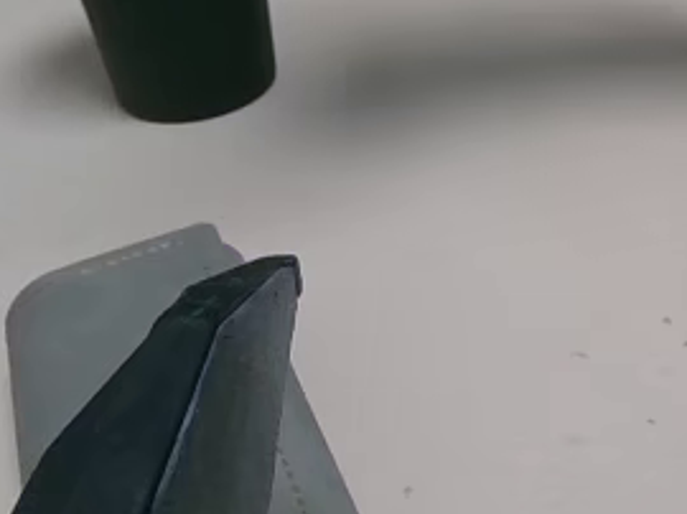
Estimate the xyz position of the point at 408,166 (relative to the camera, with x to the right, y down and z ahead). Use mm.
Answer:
(22, -30, 331)

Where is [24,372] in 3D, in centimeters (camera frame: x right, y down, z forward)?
(-7.1, 2.6, 24.2)

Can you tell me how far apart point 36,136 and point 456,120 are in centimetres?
15.2

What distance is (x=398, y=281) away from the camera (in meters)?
0.282

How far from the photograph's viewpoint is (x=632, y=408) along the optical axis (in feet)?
0.750

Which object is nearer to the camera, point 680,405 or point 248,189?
point 680,405

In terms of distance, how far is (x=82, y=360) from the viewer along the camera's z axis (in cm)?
24.0

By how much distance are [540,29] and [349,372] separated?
0.211m

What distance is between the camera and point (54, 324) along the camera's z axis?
0.253 m

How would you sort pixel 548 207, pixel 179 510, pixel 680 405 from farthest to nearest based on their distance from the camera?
pixel 548 207, pixel 680 405, pixel 179 510

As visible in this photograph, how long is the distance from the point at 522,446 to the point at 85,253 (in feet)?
0.503

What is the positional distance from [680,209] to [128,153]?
0.190m

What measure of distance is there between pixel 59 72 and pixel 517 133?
19.6cm

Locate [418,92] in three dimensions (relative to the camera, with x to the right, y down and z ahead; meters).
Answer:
(0.028, -0.061, 0.372)

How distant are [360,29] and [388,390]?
0.726ft

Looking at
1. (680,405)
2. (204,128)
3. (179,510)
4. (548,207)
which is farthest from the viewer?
(204,128)

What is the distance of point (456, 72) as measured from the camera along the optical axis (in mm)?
382

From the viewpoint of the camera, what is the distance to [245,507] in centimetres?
10.7

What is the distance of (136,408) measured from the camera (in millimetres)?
94

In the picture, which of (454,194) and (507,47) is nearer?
(454,194)

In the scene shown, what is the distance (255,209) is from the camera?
12.66 inches

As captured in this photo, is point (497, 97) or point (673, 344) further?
point (497, 97)

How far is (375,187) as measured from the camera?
0.323 meters
